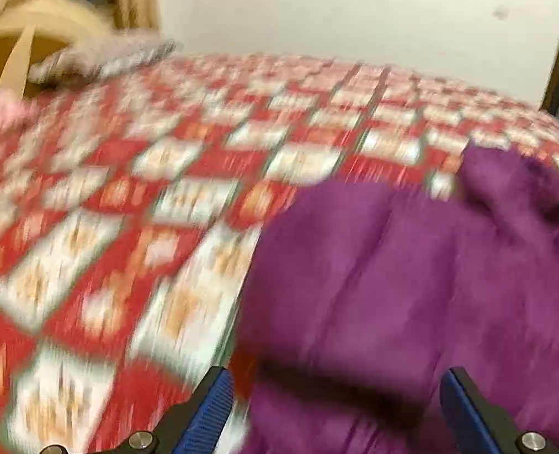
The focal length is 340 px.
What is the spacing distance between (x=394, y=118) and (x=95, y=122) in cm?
59.3

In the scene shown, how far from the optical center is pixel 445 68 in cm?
174.8

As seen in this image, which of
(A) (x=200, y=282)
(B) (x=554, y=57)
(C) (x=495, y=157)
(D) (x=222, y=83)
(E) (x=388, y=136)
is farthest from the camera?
(B) (x=554, y=57)

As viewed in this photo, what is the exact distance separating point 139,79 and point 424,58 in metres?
1.607

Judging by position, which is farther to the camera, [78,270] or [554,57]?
[554,57]

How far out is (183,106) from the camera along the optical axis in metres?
0.636

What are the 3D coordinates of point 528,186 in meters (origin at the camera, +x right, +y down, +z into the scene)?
(0.289, -0.061, 0.326)

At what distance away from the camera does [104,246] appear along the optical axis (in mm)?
298

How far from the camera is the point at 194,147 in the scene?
460mm

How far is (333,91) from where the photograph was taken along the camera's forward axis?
0.715m

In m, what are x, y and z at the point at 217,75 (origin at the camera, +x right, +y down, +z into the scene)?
(-0.183, -0.421, 0.874)

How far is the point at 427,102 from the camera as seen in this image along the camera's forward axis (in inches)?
28.27

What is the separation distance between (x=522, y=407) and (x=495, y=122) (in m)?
0.741

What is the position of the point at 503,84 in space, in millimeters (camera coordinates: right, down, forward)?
(1331, -968, 1675)

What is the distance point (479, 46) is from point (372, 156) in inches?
73.83

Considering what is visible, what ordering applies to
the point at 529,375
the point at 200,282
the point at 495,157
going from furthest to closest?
the point at 495,157, the point at 200,282, the point at 529,375

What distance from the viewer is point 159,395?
0.582 feet

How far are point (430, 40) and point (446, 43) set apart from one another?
96 millimetres

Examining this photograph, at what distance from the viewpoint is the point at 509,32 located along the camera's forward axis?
147.2 centimetres

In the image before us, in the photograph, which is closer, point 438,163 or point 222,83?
point 438,163

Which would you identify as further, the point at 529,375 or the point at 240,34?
the point at 240,34

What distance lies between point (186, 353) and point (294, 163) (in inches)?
10.58

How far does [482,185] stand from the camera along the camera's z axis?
321 millimetres
